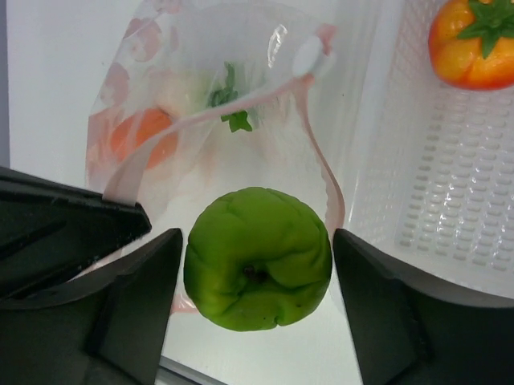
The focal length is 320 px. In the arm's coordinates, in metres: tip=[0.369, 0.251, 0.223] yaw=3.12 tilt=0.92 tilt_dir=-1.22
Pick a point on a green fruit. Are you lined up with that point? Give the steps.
Green fruit: at (258, 264)
Where the gripper would land if it went straight down: (256, 236)
Offset right in the picture ≈ 0.013 m
Offset up in the picture ≈ -0.006 m
Picture right, in the arm's axes = (cos(yaw), sin(yaw)) = (cos(3.12), sin(3.12)) = (-1.000, 0.022)
Picture up, in the arm's axes = (-sin(yaw), cos(yaw)) = (-0.022, -1.000)
Move = offset right × picture right + offset up × picture up = 0.013 × (-1.000, 0.022) + (-0.006) × (-0.022, -1.000) = (-0.013, 0.006) m
Target = tip + move = (0.369, 0.251) + (-0.013, 0.006) = (0.356, 0.257) m
Length of the move = √((-0.013)² + 0.006²) = 0.014 m
Lined up (within 0.02 m)? 0.014 < 0.02, so yes
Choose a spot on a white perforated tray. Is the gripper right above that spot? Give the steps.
White perforated tray: at (429, 166)
Where the gripper would land if it went straight down: (256, 236)
Offset right in the picture ≈ 0.080 m
Offset up in the picture ≈ 0.041 m
Picture right, in the arm's axes = (cos(yaw), sin(yaw)) = (cos(3.12), sin(3.12)) = (-1.000, 0.022)
Picture up, in the arm's axes = (-sin(yaw), cos(yaw)) = (-0.022, -1.000)
Move = offset right × picture right + offset up × picture up = 0.080 × (-1.000, 0.022) + 0.041 × (-0.022, -1.000) = (-0.081, -0.039) m
Target = tip + move = (0.369, 0.251) + (-0.081, -0.039) = (0.288, 0.212) m
Length of the move = √((-0.081)² + (-0.039)²) = 0.090 m
Lined up (within 0.02 m)? 0.090 ≥ 0.02, so no
